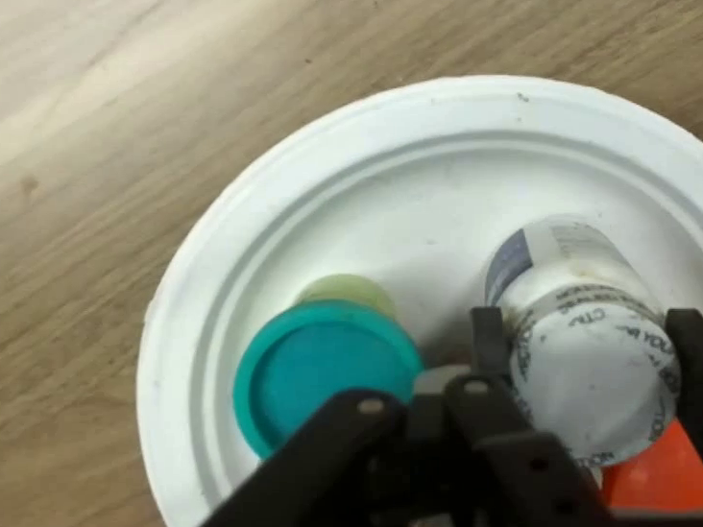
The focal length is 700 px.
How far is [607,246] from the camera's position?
187 millimetres

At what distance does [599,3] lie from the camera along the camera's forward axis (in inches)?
8.31

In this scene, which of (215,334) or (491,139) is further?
(215,334)

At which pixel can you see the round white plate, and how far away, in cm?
(456, 105), 19.9 cm

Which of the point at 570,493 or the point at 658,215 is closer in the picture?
the point at 570,493

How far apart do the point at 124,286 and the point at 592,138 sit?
0.156 meters

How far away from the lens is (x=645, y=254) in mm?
226

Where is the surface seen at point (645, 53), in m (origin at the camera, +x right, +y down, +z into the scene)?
(0.094, -0.068, 0.214)

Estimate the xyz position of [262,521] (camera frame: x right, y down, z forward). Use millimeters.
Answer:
(-11, 34, 95)

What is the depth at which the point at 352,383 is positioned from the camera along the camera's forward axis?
0.191 metres

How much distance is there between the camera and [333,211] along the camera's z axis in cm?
22.4

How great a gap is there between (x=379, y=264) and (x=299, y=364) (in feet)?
0.182

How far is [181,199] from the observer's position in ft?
0.769

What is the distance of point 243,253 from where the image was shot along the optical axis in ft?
0.713

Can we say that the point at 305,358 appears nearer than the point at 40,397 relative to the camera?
Yes

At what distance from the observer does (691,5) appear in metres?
0.209

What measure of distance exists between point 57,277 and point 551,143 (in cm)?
16.3

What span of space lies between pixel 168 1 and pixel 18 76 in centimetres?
5.0
